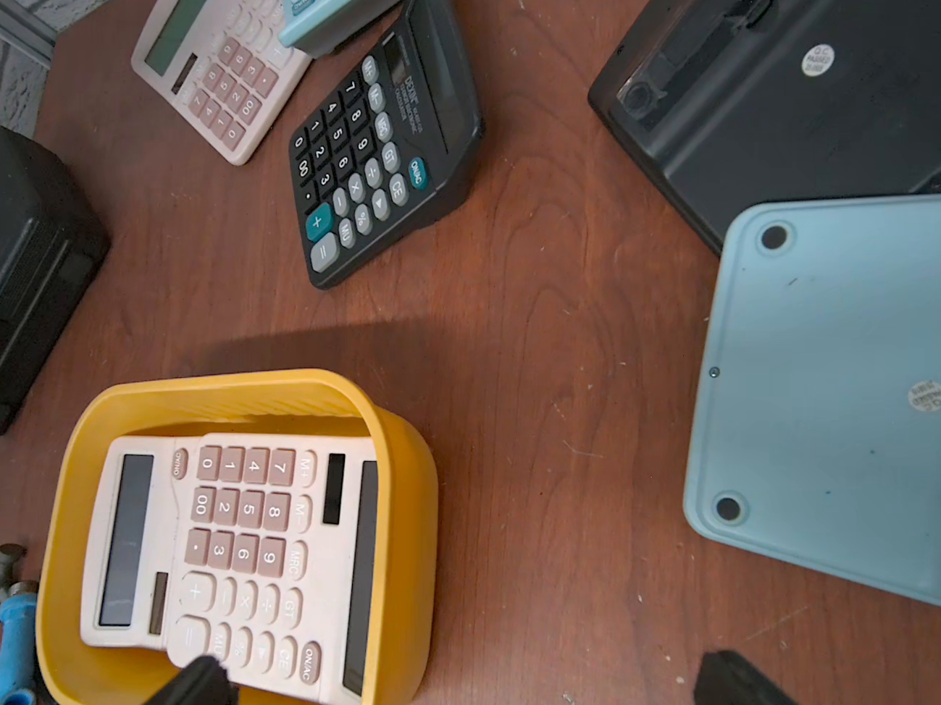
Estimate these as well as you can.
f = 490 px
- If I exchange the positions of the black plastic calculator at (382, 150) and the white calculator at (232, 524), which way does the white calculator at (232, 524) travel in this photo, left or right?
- right
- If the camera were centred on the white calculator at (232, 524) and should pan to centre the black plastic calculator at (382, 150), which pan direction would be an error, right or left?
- left
